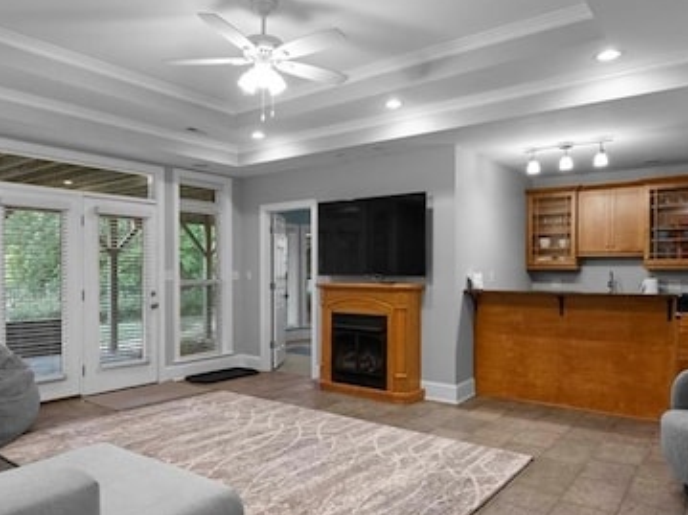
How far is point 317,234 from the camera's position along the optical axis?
604 cm

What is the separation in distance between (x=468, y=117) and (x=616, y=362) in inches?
98.8

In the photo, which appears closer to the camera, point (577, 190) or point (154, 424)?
point (154, 424)

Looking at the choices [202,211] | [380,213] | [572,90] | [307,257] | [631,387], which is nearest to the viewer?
[572,90]

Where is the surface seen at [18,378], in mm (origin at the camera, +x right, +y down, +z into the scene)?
(-2492, 925, 3922)

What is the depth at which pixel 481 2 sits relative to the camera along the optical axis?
10.1 feet

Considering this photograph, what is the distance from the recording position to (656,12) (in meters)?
2.83

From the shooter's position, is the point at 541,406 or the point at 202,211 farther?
the point at 202,211

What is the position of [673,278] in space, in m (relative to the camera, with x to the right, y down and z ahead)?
(3.81, 0.25, 6.21)

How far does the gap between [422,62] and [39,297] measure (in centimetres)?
403

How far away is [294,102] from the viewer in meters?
4.72

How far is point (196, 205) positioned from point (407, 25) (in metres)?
3.83

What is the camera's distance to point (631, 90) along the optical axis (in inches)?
145

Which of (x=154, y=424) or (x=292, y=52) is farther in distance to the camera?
(x=154, y=424)

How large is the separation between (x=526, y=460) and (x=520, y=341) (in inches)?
70.4

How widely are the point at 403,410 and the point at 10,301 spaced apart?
373cm

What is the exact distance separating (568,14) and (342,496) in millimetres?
3087

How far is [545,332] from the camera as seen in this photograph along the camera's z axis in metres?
5.02

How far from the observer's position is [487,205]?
5.82m

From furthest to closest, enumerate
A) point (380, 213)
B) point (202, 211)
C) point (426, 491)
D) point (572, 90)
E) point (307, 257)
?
point (307, 257) → point (202, 211) → point (380, 213) → point (572, 90) → point (426, 491)

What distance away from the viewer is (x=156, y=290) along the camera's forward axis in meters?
5.85

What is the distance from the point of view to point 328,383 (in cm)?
566

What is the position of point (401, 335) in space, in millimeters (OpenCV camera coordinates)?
(559, 781, 5191)
